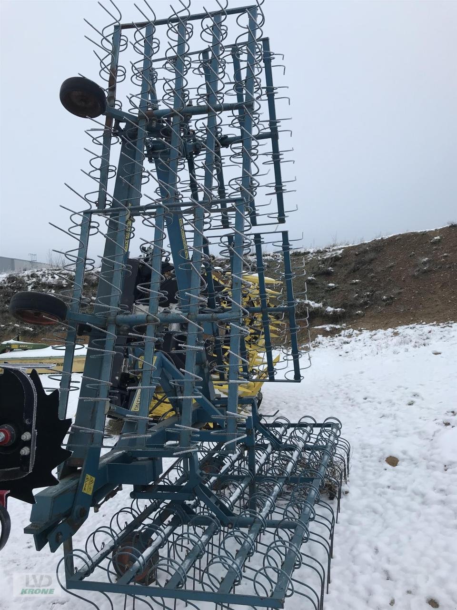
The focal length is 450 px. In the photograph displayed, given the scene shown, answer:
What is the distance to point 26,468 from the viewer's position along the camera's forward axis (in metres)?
2.47

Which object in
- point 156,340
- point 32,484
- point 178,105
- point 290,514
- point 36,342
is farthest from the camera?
point 36,342

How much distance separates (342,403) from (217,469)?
4.54m

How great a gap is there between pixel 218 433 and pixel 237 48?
376cm

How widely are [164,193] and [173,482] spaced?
3.69m

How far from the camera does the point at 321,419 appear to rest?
8.11 m

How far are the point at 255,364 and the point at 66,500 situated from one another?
4.97 meters

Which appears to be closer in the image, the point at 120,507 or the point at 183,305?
the point at 183,305

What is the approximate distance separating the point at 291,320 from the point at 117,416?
8.73 ft

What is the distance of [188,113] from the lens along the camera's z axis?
3754mm

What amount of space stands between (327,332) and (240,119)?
14319mm

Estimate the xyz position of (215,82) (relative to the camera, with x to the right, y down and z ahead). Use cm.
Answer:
(-11, -195, 390)

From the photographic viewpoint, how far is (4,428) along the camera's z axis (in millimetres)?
2463

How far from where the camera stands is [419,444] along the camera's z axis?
5984 mm

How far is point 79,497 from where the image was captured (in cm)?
311

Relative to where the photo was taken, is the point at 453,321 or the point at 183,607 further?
the point at 453,321

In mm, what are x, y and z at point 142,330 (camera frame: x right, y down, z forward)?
(-783, 236, 4066)

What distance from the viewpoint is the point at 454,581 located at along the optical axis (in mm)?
3445

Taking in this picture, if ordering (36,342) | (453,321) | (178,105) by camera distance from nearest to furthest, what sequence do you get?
(178,105) → (453,321) → (36,342)

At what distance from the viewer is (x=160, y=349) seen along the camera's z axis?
4.86 meters

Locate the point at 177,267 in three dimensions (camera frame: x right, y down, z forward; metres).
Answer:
(-0.51, -0.38, 4.48)

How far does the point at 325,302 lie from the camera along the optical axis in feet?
65.2

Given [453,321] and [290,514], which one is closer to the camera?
[290,514]
